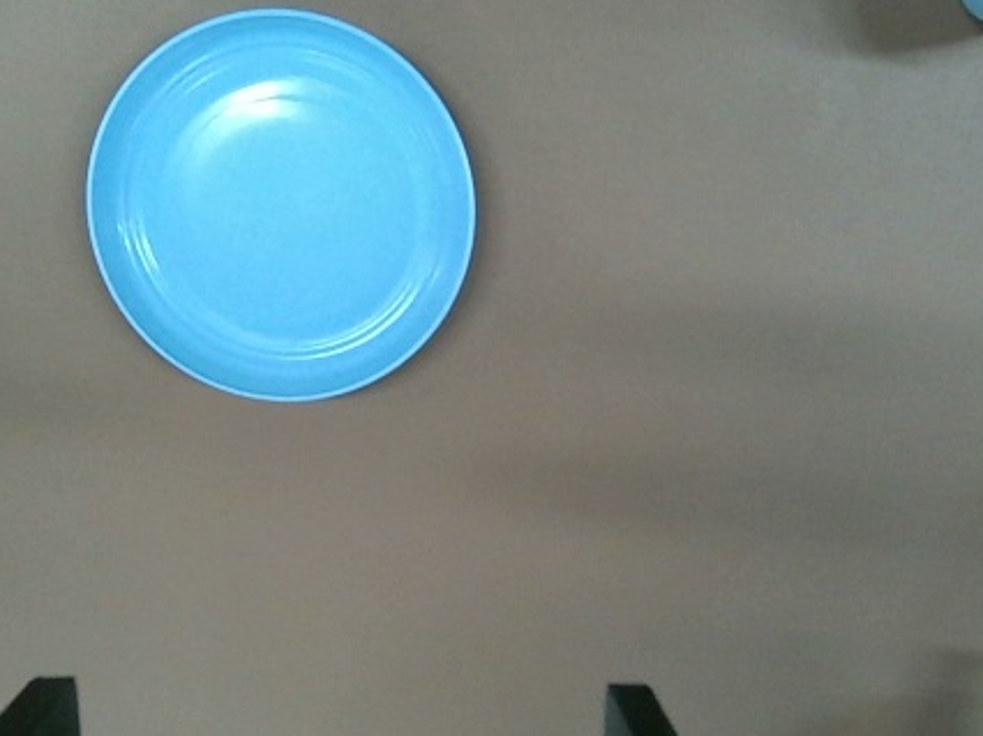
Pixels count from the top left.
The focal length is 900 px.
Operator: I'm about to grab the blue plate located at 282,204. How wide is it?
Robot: About 20.0 centimeters across.
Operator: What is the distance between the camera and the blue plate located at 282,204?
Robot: Around 46.8 centimeters.
